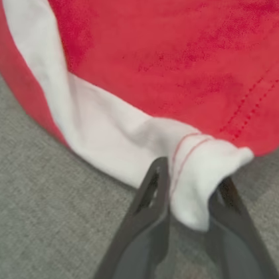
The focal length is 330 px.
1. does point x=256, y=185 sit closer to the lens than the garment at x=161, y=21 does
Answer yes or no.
Yes
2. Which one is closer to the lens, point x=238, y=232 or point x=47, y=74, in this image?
Point x=238, y=232
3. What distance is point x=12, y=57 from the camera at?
0.14 m
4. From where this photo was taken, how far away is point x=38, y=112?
0.14 m
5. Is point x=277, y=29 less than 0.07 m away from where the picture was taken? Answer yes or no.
No
